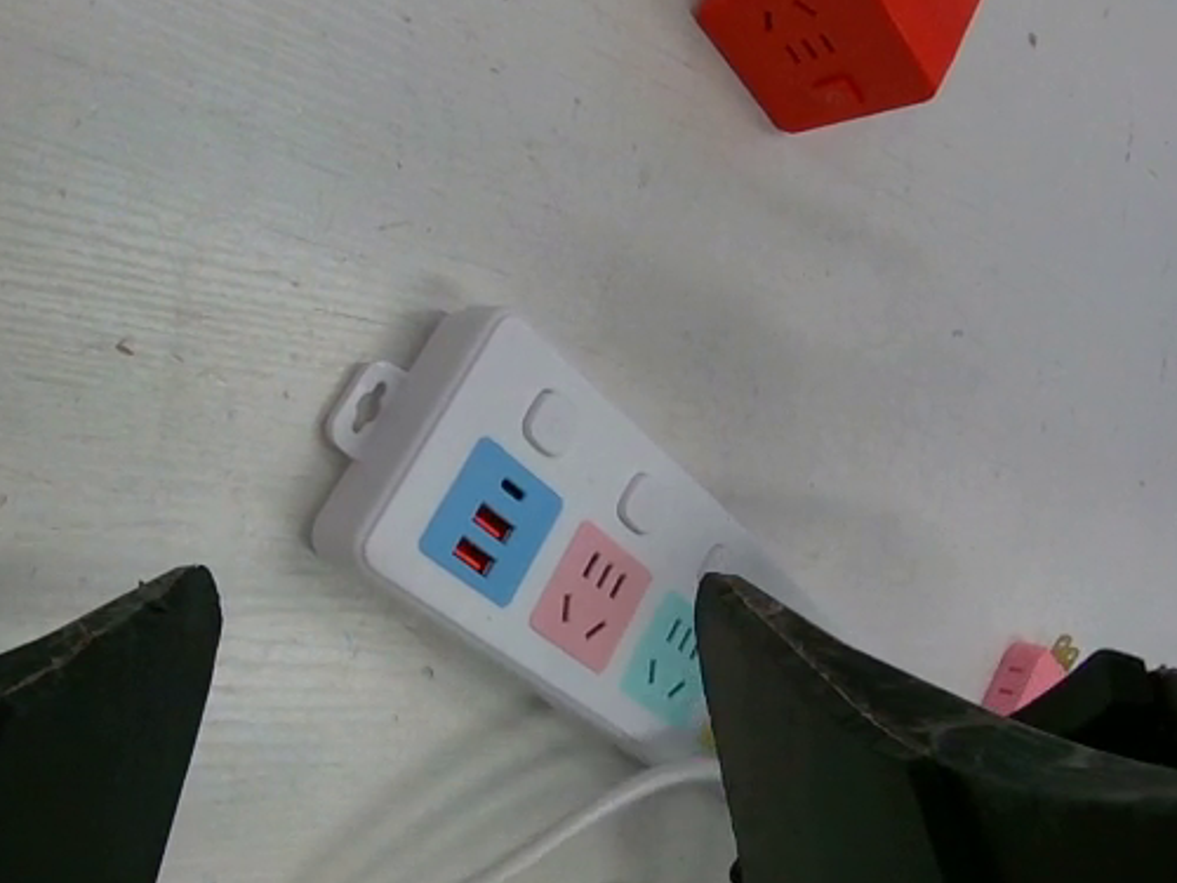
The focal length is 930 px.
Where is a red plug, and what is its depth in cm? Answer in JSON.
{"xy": [841, 15], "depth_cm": 27.1}
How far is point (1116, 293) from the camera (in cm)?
49.1
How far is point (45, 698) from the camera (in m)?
0.094
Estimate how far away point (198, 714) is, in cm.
14.3
